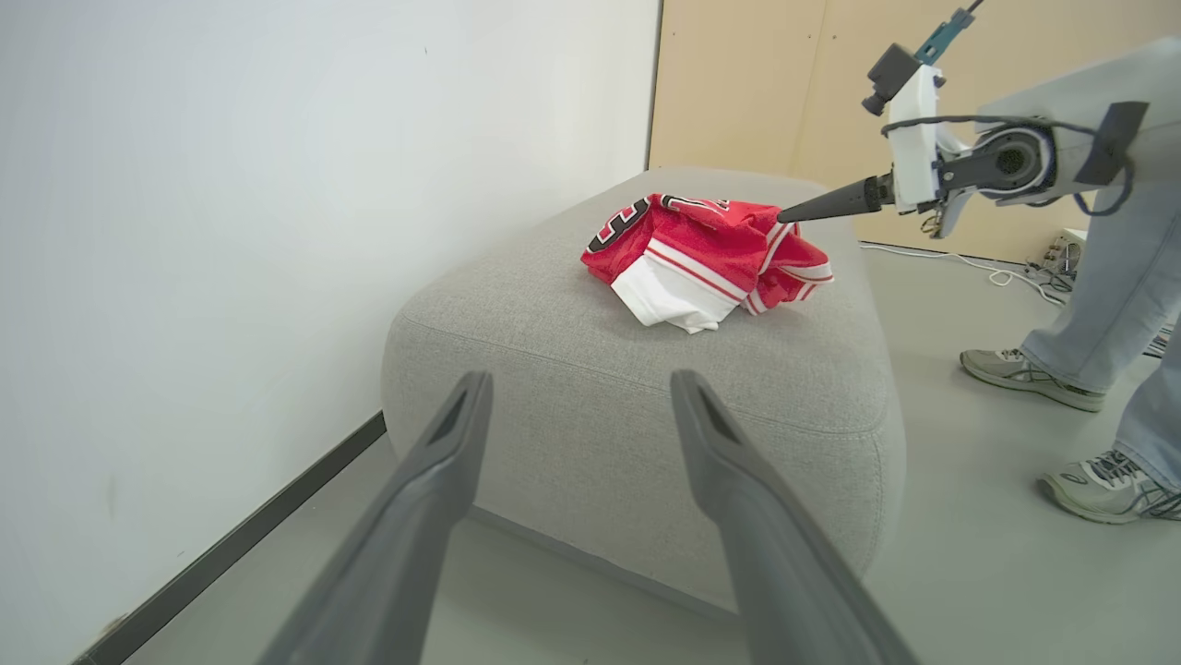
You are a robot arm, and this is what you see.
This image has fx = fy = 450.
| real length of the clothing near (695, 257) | 228 mm |
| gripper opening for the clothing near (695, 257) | 114 mm |
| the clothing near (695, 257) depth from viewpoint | 398 mm |
